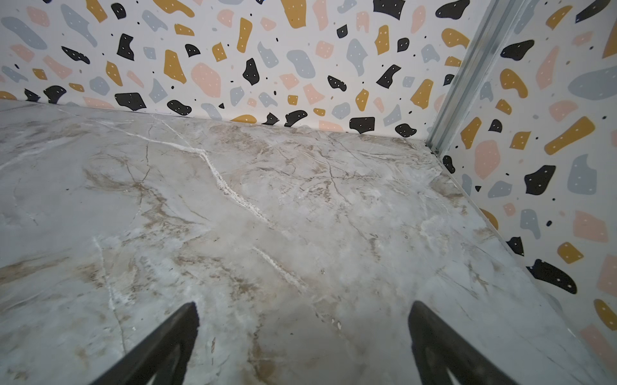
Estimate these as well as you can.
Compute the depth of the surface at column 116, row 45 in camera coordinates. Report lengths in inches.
~15.3in
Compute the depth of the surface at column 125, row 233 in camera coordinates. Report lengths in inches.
~8.7in
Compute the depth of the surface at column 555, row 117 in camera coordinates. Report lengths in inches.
~10.7in
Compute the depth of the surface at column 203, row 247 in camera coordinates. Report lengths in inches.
~8.6in
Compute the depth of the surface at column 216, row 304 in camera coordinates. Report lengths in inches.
~7.1in
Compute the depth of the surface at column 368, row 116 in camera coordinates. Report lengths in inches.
~17.5in
